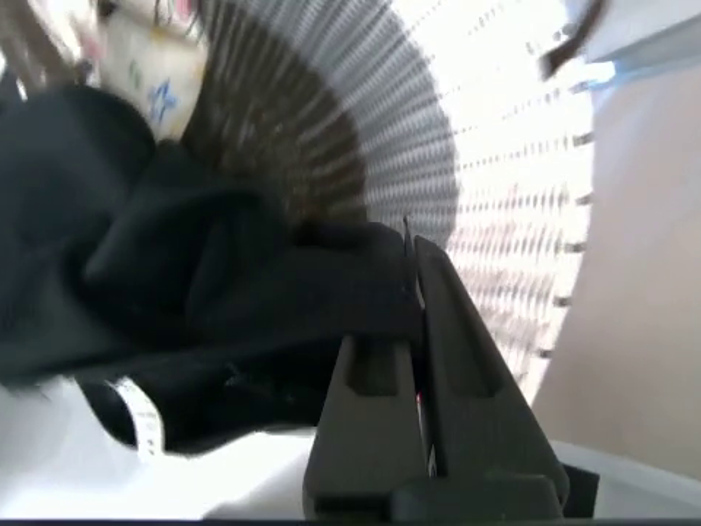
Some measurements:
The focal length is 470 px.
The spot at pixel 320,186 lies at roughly 623 mm from the camera.
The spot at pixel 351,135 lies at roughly 586 mm from the camera.
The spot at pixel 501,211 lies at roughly 409 mm from the camera.
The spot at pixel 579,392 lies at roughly 875 mm from the camera.
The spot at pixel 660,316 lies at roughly 811 mm from the camera.
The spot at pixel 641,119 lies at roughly 966 mm from the camera.
